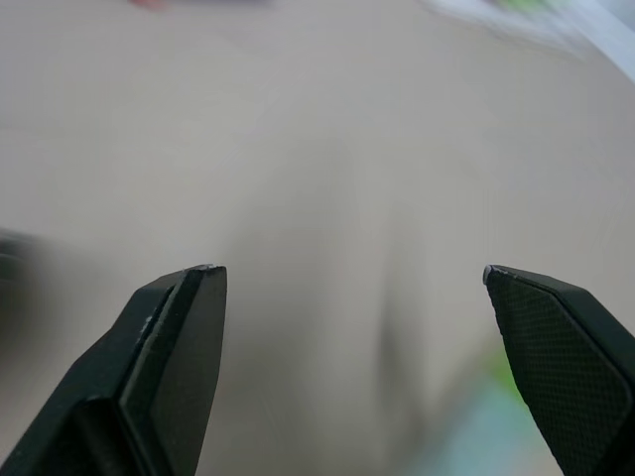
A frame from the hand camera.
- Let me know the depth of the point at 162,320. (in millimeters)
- roughly 66 mm
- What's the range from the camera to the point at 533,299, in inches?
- roughly 3.2 in
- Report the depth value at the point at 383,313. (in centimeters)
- roughly 15.4 cm
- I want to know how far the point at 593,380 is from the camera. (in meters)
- roughly 0.063 m
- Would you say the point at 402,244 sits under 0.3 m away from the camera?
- yes
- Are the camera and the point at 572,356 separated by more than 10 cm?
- no
